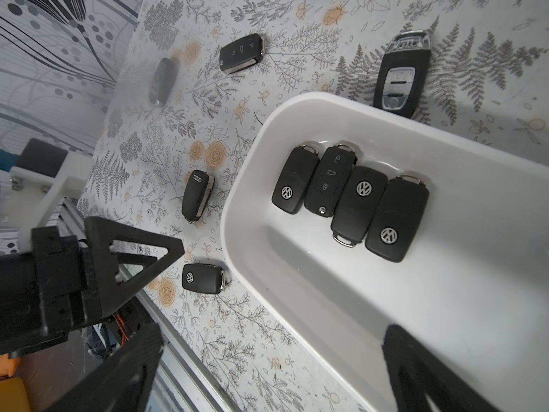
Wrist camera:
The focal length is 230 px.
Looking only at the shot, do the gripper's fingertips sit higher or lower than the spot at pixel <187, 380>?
In the shot, the gripper's fingertips appear higher than the spot at pixel <187, 380>.
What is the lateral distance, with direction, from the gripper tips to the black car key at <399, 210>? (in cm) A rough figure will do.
It's 10 cm right.
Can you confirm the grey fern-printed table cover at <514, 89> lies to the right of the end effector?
yes
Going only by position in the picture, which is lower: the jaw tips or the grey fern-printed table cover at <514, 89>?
In the picture, the jaw tips appear lower than the grey fern-printed table cover at <514, 89>.
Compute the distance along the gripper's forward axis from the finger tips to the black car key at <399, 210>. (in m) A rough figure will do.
About 0.11 m, forward only.
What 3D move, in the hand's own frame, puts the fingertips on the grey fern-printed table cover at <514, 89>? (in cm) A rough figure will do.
It's 18 cm right, 8 cm up and 13 cm forward.
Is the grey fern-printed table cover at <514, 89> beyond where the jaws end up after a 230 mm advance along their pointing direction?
no
